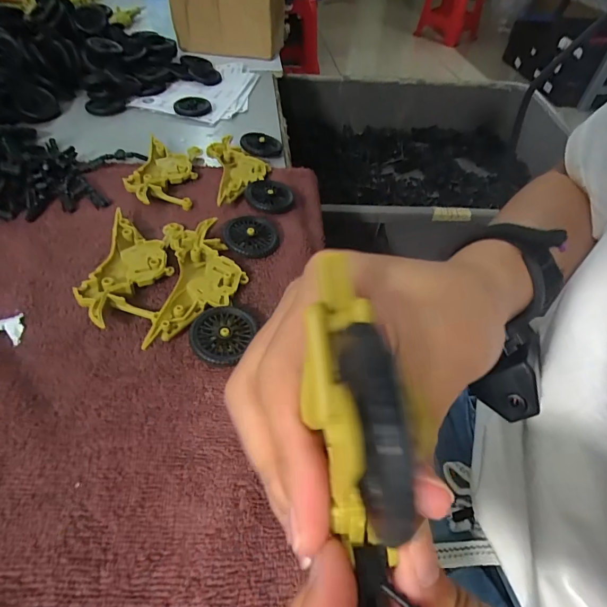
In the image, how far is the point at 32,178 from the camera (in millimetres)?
300

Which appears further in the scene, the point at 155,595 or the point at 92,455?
the point at 92,455

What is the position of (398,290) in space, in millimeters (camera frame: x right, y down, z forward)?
(31, -4, 126)

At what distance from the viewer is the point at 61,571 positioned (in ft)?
0.494

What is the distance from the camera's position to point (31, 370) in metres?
0.205

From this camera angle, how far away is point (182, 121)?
16.22 inches

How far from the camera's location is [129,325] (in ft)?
0.749

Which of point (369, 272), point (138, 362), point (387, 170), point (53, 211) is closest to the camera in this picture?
point (369, 272)

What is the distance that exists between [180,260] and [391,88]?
574mm

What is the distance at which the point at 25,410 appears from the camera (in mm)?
188

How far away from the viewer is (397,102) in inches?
26.37

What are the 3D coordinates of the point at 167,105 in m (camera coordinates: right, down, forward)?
(-0.150, -0.219, 0.430)

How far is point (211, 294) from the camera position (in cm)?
23.6

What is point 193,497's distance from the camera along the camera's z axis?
0.169 meters

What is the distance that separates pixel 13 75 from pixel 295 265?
398 mm

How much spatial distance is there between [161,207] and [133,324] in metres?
0.116

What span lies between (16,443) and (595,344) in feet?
0.948

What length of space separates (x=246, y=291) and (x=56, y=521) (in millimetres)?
148

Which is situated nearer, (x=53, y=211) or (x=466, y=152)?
(x=53, y=211)

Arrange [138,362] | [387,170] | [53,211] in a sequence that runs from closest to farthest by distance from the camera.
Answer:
1. [138,362]
2. [53,211]
3. [387,170]

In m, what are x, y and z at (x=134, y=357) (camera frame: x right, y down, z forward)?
(-0.093, 0.030, 0.215)

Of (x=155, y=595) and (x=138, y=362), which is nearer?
(x=155, y=595)

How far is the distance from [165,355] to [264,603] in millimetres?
125
